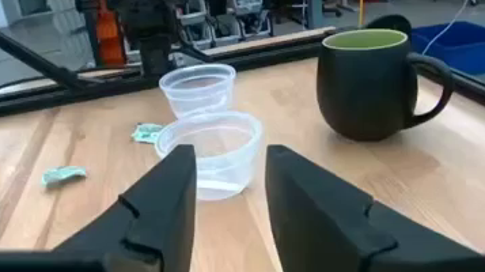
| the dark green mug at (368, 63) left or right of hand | right |
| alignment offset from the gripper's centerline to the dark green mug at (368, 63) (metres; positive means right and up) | 0.17, -0.07 |
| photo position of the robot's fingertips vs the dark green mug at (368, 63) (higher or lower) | lower |
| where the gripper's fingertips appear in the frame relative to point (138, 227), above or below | above |
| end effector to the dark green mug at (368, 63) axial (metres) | 0.31 |
